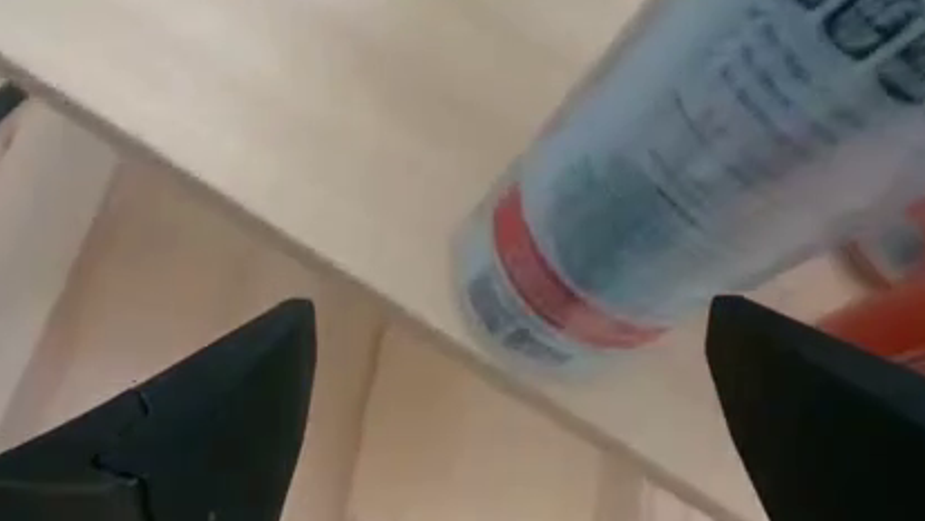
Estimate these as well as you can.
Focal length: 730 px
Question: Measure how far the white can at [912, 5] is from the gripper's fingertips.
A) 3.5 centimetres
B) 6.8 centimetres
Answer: B

